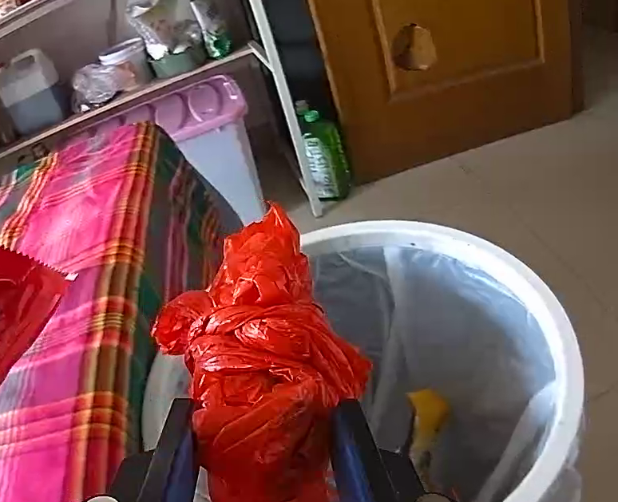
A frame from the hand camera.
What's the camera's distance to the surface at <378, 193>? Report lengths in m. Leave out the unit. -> 1.245
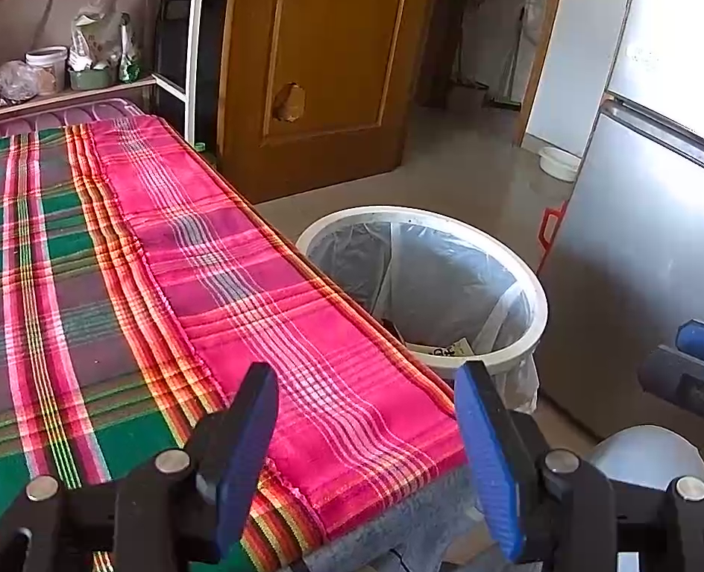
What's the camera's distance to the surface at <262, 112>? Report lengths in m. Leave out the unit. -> 1.247
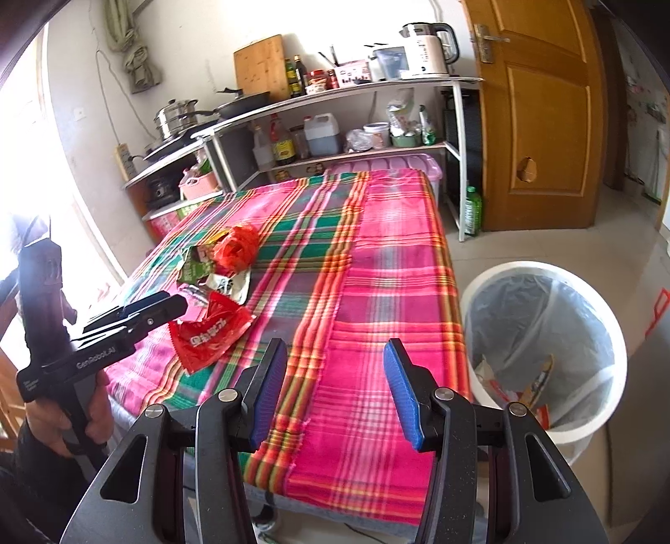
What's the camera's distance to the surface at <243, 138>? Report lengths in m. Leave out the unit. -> 1.148
